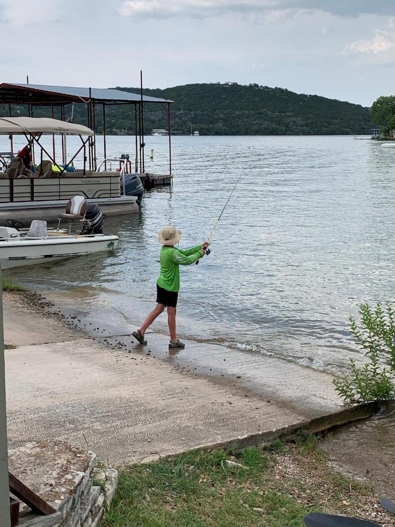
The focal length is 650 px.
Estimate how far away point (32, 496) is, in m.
3.033
